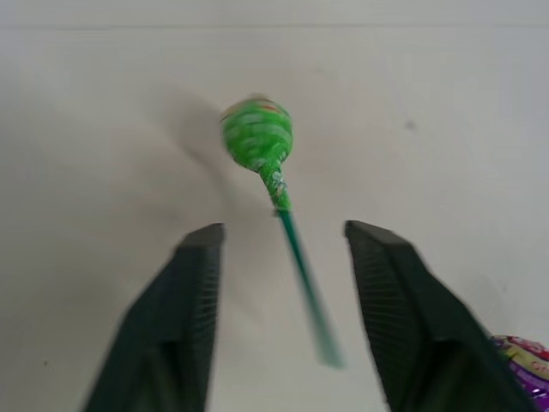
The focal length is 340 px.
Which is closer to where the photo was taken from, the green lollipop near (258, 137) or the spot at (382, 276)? The spot at (382, 276), by the look of it.
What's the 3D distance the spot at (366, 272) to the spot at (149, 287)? I'd say 2.1 inches.
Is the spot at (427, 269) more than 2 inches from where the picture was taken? Yes.
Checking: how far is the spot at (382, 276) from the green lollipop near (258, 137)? About 2.5 inches apart.
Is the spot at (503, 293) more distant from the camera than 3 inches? Yes.
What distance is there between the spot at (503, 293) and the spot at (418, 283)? Estimated: 5.0 inches.
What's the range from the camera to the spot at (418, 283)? Roughly 2.6 inches.
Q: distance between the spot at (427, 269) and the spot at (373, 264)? It comes to 0.5 inches.
